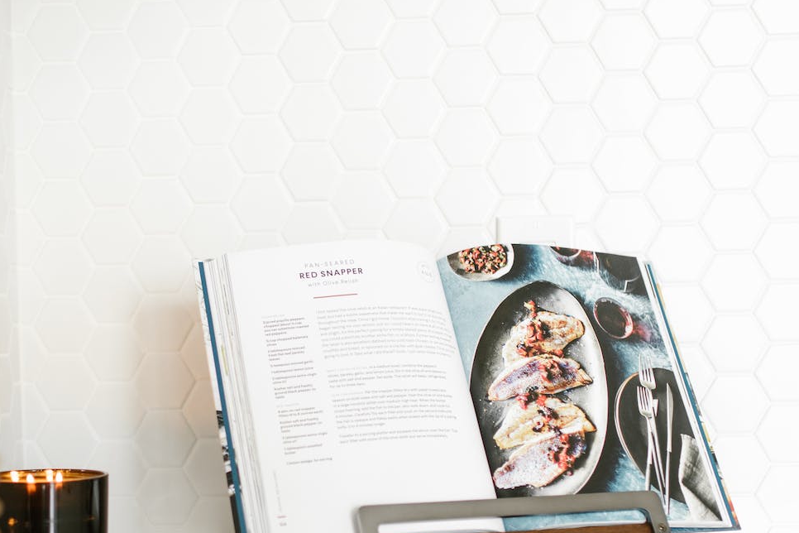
### What's the span of the open cookbook near x=445, y=386 along its longest direction? Report lengths in m. Answer in a sentence.
It comes to about 0.40 m.

